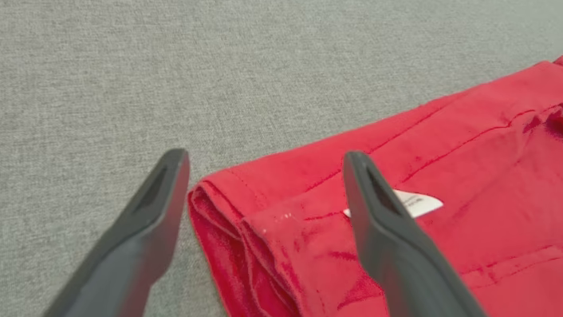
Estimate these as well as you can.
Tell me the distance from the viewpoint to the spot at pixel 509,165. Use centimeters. About 23.0cm.
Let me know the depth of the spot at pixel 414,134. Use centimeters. Its depth is about 21.2cm.
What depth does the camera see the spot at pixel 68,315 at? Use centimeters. Looks like 6.0cm.
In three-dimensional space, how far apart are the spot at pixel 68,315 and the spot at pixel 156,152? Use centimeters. 11.4cm or so.
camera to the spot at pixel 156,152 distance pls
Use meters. About 0.169m.
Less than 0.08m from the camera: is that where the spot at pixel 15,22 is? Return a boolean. false
